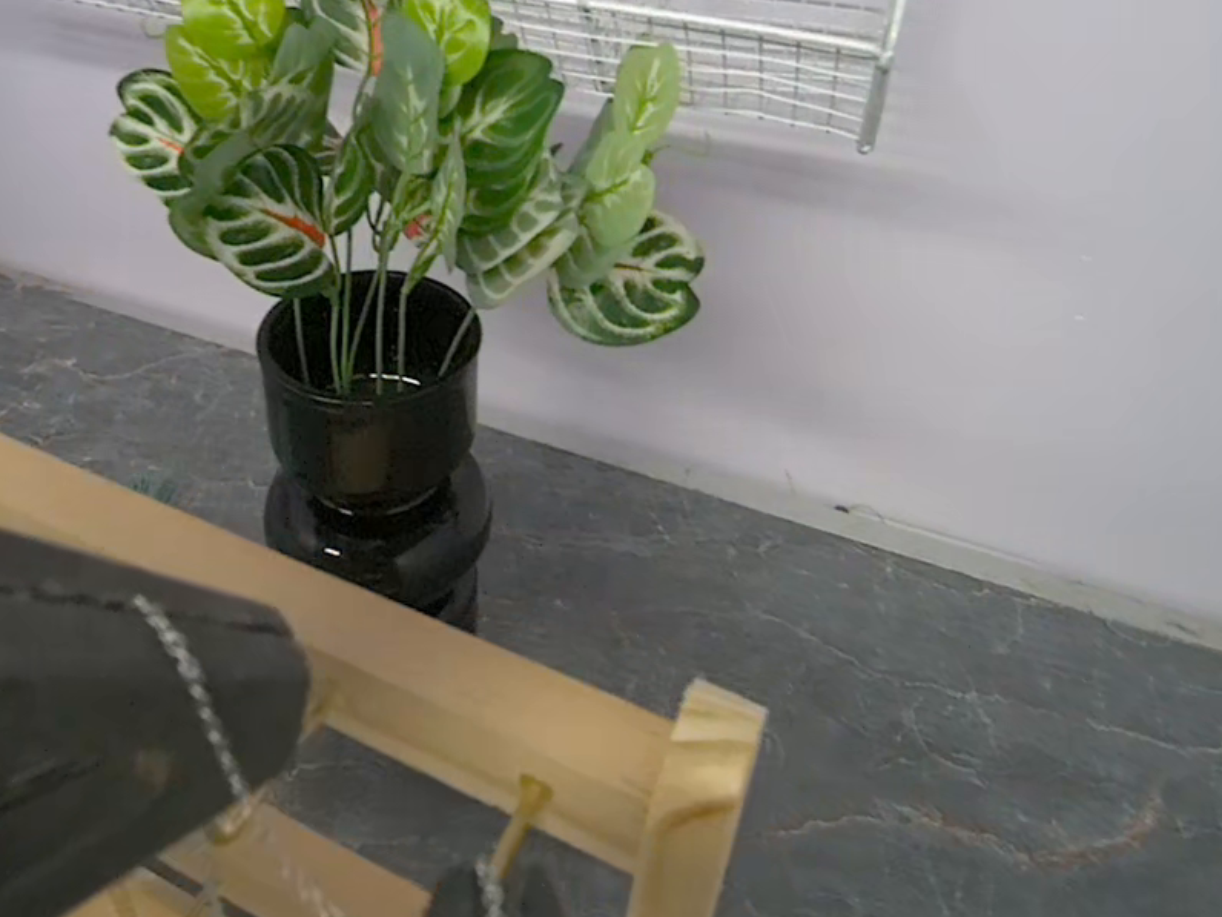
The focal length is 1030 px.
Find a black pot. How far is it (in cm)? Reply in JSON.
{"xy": [375, 493], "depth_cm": 41.4}
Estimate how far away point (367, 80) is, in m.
0.424
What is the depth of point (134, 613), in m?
0.092
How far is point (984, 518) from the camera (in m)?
0.577
